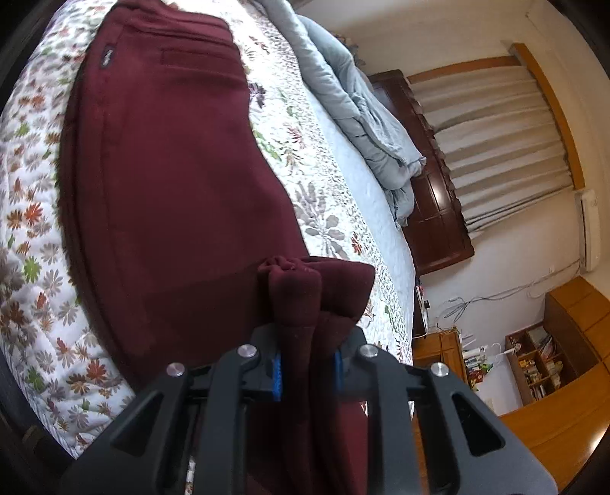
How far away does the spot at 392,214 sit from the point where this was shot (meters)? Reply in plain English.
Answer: The camera is separated from the spot at 392,214 by 1.421 m.
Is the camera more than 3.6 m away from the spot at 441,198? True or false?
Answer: False
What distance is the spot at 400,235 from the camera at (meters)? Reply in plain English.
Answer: The spot at 400,235 lies at roughly 1.478 m from the camera.
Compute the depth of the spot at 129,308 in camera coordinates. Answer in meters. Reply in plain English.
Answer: The spot at 129,308 lies at roughly 0.084 m from the camera.
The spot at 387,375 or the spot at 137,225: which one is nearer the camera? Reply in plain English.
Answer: In the depth comparison of the spot at 387,375 and the spot at 137,225, the closer one is the spot at 387,375.
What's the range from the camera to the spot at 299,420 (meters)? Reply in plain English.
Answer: The distance from the camera to the spot at 299,420 comes out to 0.085 m.
